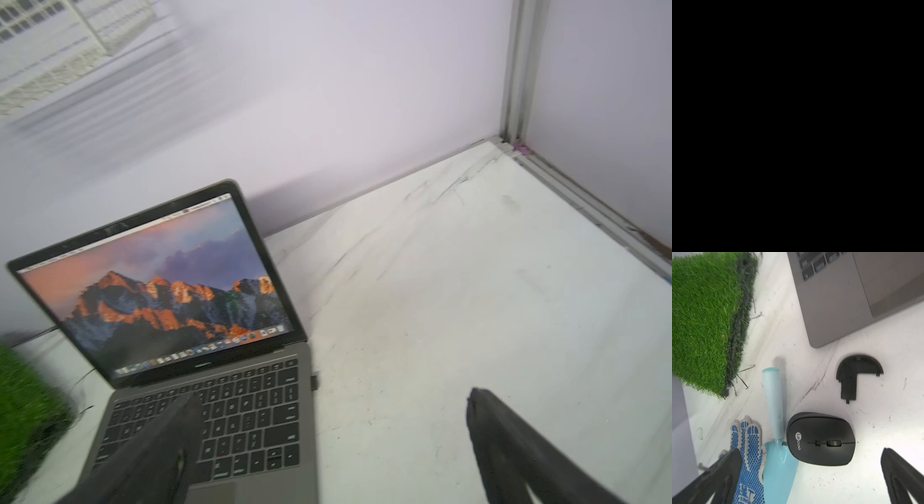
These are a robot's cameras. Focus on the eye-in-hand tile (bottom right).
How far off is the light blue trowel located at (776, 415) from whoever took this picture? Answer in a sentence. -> The distance from the camera to the light blue trowel located at (776, 415) comes out to 21.3cm.
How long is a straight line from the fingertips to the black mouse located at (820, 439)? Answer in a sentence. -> From the end effector fingertips to the black mouse located at (820, 439) it is 8.8cm.
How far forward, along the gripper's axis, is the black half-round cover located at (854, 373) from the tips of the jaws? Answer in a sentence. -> Counting only the direction the gripper points, the black half-round cover located at (854, 373) is ahead of the jaw tips by 9.8cm.
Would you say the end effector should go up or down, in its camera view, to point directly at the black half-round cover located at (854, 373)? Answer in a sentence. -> To face the black half-round cover located at (854, 373) head-on, the arm should shift in its camera frame up.
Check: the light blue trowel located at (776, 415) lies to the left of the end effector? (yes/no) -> yes
